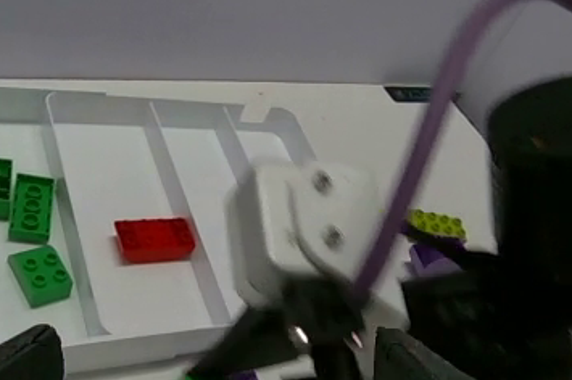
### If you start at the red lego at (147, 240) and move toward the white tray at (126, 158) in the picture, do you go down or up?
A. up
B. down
A

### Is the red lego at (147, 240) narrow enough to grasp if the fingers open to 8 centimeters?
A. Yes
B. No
A

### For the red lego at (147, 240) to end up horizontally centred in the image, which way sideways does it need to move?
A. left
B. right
B

